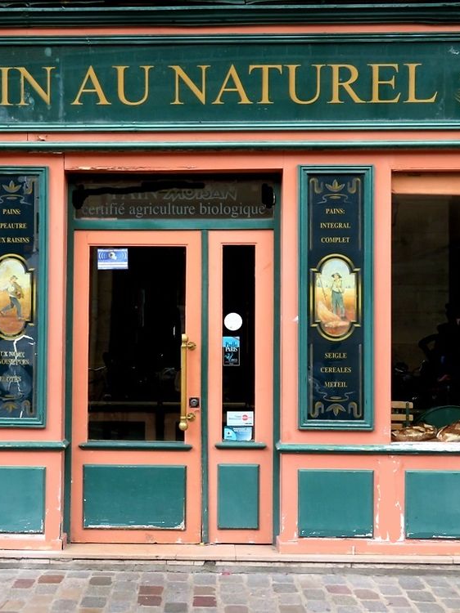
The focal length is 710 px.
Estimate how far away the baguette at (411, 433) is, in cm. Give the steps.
Edges: (391, 435), (436, 431)
Physical size ≈ 35.5 cm
Size in pixels = √((436 - 391)² + (435 - 431)²) = 45 px
Depth = focal length × physical size / size in pixels = 710 × 35.5 / 45 = 560.1 cm
